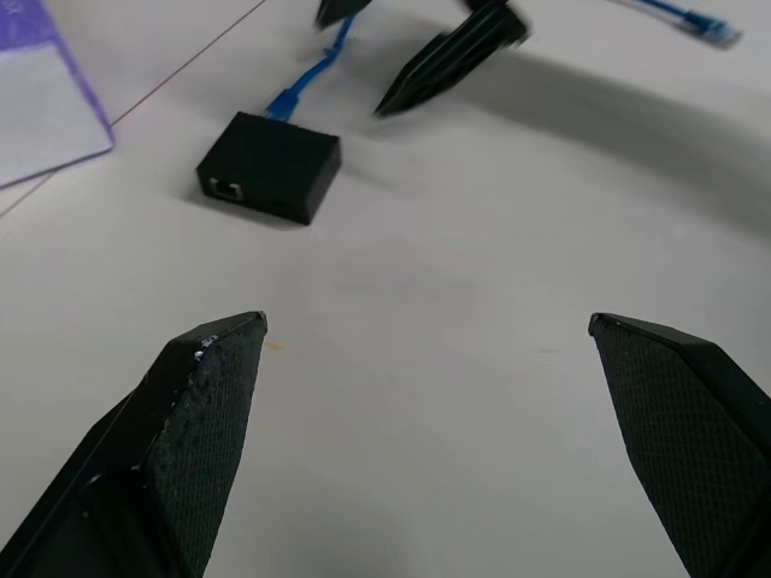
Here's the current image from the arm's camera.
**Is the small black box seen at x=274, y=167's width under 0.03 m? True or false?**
false

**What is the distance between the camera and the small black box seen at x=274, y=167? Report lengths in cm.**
22.0 cm

